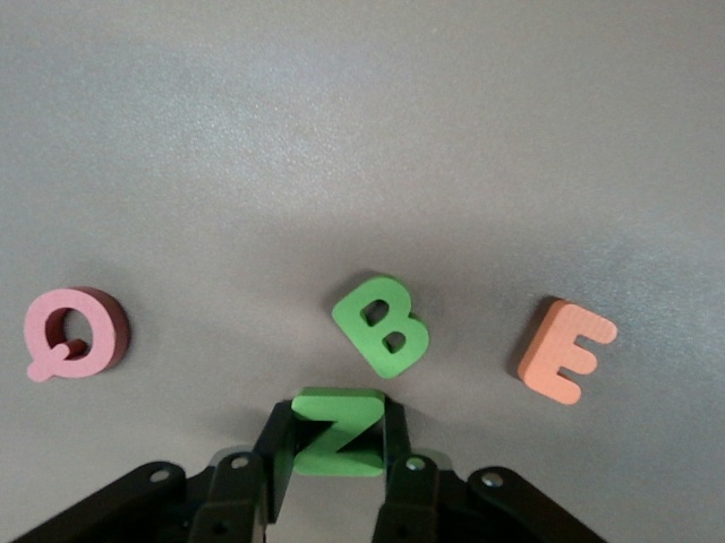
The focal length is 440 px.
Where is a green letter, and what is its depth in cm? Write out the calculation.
Pixel: (389, 361)
Opposite edges: (356, 287), (415, 362)
Size in pixels = sqrt((415 - 356)^2 + (362 - 287)^2) = 95 px
Actual size: about 3.1 cm
Distance from the camera = focal length * actual size / size in pixels = 440 * 3.1 / 95 = 14.4 cm
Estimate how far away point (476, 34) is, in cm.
13.7
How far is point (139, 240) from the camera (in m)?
0.151
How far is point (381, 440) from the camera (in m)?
0.154
